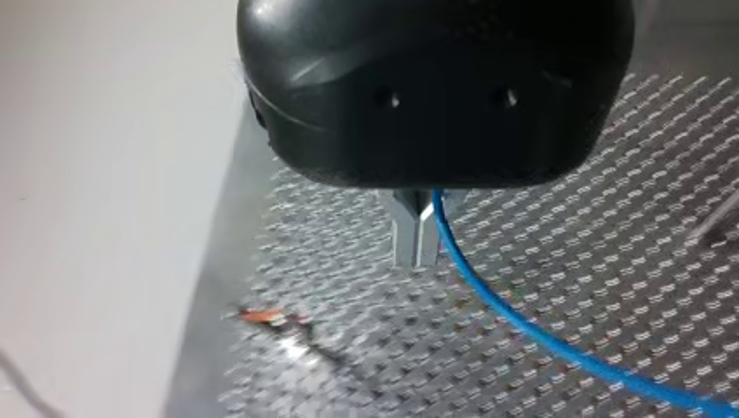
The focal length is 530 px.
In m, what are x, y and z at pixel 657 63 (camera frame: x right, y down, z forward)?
(0.260, -0.144, 0.487)

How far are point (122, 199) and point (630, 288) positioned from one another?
1.505 ft

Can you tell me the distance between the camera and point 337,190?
483mm

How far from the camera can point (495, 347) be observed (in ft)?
1.333

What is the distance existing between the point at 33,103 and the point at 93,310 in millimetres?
266

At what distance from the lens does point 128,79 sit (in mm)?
577

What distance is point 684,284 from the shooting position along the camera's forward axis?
40.5 centimetres

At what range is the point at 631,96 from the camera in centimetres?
47.8

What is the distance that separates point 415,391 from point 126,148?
374 mm

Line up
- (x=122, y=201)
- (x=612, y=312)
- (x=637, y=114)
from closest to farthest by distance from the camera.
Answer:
1. (x=612, y=312)
2. (x=637, y=114)
3. (x=122, y=201)

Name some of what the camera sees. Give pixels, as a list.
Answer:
- blue cable (506, 305)

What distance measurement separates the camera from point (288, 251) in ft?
1.528

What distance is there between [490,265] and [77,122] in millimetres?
451

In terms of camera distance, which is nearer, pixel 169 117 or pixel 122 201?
pixel 122 201

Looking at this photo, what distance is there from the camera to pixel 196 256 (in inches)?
18.83

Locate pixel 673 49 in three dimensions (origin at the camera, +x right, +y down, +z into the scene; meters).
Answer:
(0.277, -0.158, 0.491)

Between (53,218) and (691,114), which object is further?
(53,218)

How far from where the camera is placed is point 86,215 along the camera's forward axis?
1.691ft
